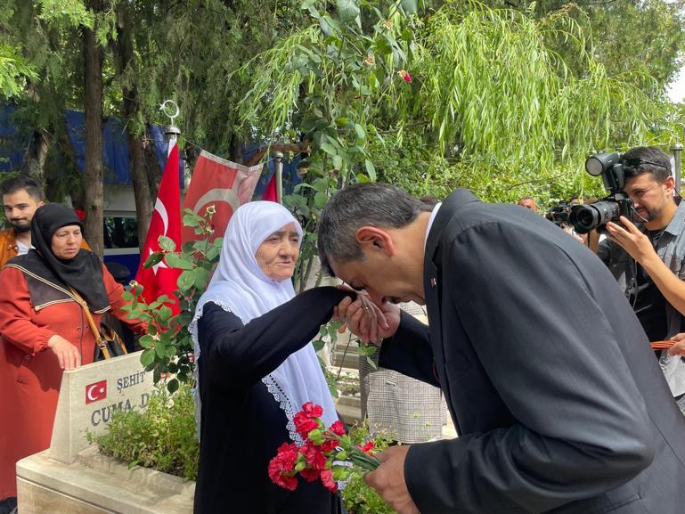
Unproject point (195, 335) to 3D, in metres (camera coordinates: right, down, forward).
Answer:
(-0.47, 0.25, 1.80)

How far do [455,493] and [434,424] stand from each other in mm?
2326

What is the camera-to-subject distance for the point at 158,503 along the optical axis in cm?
226

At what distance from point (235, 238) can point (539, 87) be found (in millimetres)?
4037

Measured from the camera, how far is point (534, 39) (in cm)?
511

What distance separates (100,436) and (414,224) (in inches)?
87.5

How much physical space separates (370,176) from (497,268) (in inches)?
64.1

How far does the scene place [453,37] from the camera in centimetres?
493

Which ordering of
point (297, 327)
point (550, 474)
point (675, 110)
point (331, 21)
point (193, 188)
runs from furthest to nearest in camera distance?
point (675, 110) > point (193, 188) > point (331, 21) > point (297, 327) > point (550, 474)

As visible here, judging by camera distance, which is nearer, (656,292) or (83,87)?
(656,292)

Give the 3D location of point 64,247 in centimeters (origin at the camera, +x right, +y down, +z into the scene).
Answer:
(-149, -5, 298)

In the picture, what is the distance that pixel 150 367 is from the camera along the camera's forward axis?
7.41 ft

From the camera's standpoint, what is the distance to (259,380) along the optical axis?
1.55m

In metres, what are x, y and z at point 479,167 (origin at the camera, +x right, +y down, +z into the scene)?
(1.38, -0.90, 5.59)

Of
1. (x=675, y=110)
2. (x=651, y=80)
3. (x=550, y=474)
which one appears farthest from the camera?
(x=675, y=110)

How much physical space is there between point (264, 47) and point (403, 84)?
1.64m

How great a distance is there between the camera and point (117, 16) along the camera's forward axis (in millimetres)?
5822

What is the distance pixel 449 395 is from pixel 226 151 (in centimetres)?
602

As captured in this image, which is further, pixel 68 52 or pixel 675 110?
pixel 675 110

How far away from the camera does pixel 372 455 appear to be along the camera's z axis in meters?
1.16

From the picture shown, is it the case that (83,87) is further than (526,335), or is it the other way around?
(83,87)

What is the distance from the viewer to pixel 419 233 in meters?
1.12

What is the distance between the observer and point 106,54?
655cm
